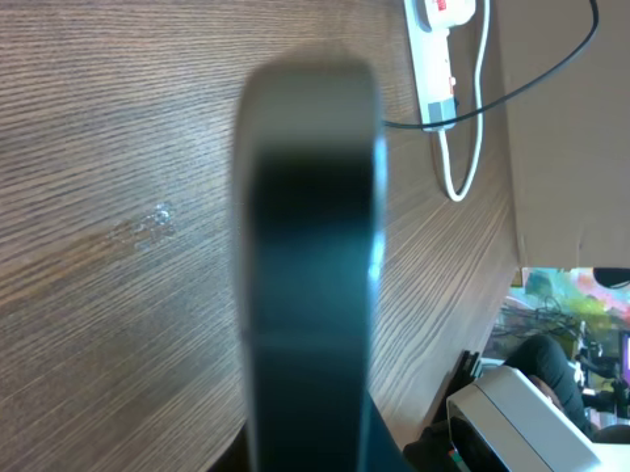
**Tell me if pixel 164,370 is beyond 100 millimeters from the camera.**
Yes.

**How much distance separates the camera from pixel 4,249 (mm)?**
156 millimeters.

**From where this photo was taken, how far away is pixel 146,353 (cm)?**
20.1 centimeters.

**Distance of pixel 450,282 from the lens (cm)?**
54.1 centimeters.

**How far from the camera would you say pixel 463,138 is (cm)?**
58.4 centimeters.

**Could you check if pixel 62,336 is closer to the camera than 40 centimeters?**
Yes.

